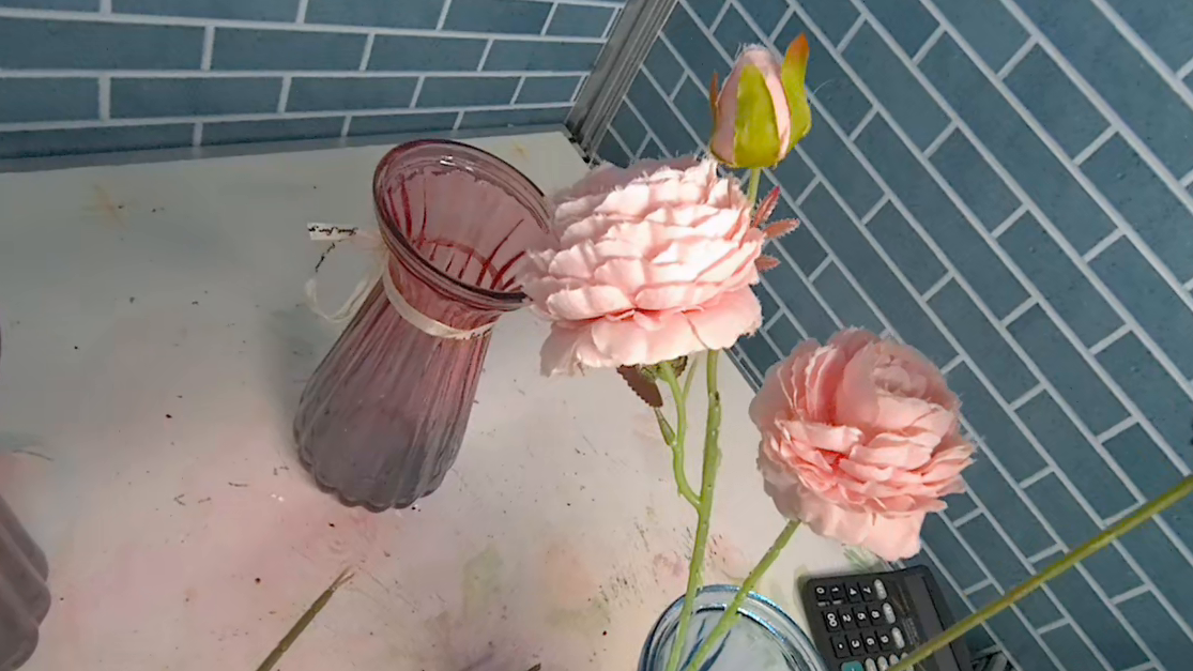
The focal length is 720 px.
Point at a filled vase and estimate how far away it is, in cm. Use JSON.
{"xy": [425, 339], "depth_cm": 37.8}
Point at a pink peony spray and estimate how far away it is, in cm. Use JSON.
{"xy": [646, 268], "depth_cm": 18.2}
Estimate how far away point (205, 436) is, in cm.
45.2
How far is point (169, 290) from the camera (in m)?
0.486
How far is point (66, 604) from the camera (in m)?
0.373
